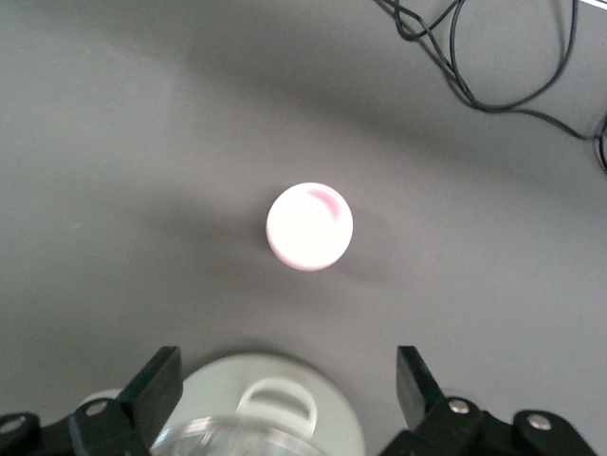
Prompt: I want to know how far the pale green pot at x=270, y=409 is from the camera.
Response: 32.8 cm

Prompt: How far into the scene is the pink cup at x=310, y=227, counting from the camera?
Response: 40.5 cm

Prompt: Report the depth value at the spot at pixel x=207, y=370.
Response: 40.8 cm

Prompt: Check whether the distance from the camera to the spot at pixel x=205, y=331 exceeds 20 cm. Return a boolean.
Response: true

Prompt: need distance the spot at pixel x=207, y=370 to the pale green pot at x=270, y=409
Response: 11.2 cm

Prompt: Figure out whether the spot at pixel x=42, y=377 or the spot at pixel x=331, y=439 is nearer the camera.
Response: the spot at pixel x=331, y=439

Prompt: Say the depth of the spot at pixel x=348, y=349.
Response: 43.5 cm

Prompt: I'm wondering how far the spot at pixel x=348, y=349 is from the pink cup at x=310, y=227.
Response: 15.4 cm

